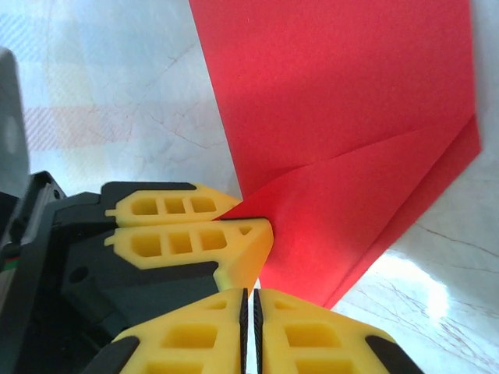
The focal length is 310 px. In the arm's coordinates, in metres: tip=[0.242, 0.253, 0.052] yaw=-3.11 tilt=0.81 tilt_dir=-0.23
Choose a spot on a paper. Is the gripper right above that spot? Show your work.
Paper: pixel (351, 93)
Where the gripper would land: (323, 258)
Gap right in the picture ≈ 0.007 m
Gap up in the picture ≈ 0.062 m
Picture right, in the arm's axes = (cos(yaw), sin(yaw)) = (cos(-3.11), sin(-3.11)) = (-1.000, -0.032)
Picture up, in the arm's axes = (-sin(yaw), cos(yaw)) = (0.032, -1.000)
Move = gap right × picture right + gap up × picture up = 0.007 × (-1.000, -0.032) + 0.062 × (0.032, -1.000) = (-0.005, -0.062) m
New position = tip + move = (0.242, 0.253) + (-0.005, -0.062) = (0.237, 0.191) m
Length of the move = √((-0.005)² + (-0.062)²) = 0.062 m
Lined up (within 0.02 m)? 0.062 ≥ 0.02, so no
